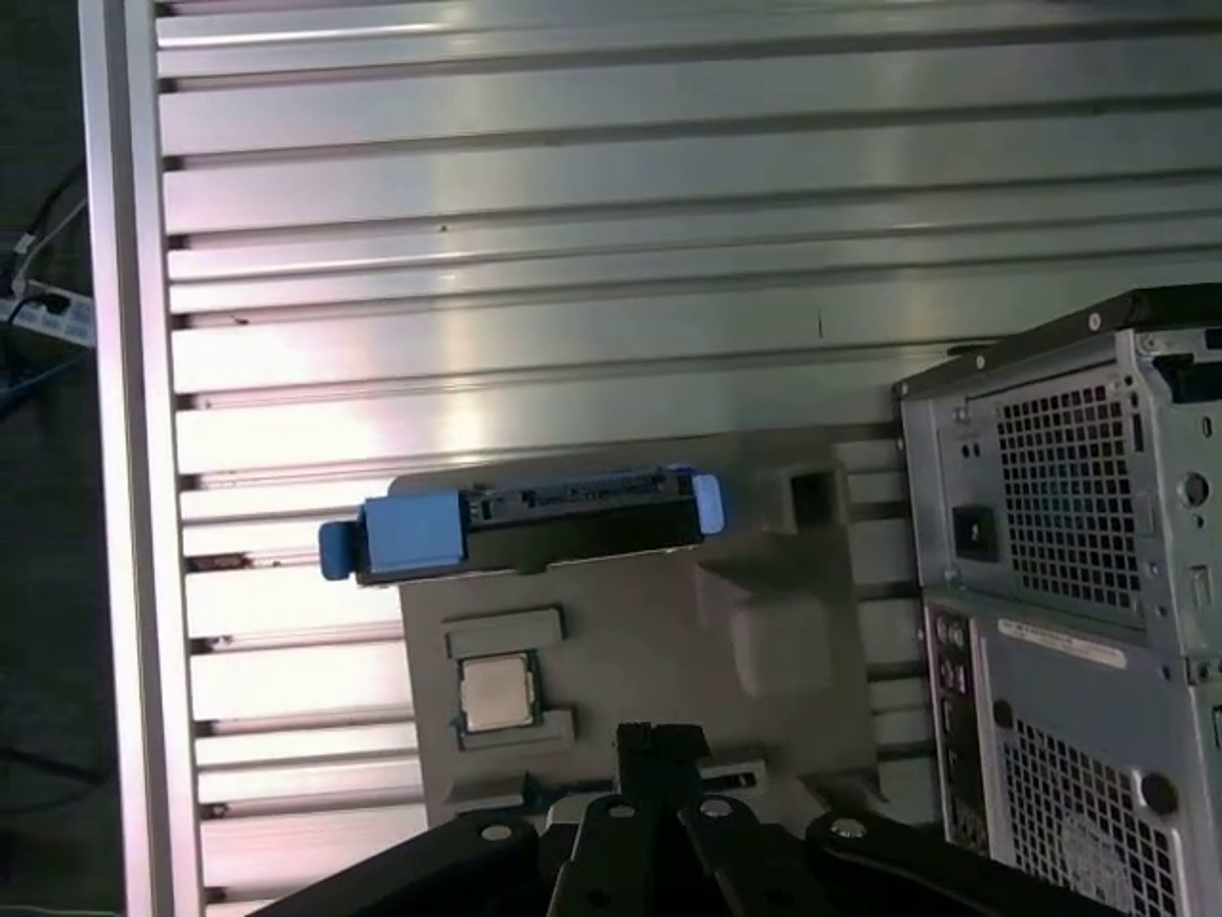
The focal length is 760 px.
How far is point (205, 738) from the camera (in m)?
0.37
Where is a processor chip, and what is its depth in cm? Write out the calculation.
Location: (501, 690)
Edges: (493, 658), (503, 728)
Apparent size = √((503 - 493)² + (728 - 658)²) = 71 px
True size ≈ 3.2 cm
Depth = focal length · true size / apparent size = 760 · 3.2 / 71 = 34.3 cm
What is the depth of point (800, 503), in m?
0.35
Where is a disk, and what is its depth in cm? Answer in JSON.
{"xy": [556, 526], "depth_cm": 21.8}
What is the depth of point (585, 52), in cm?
38.4
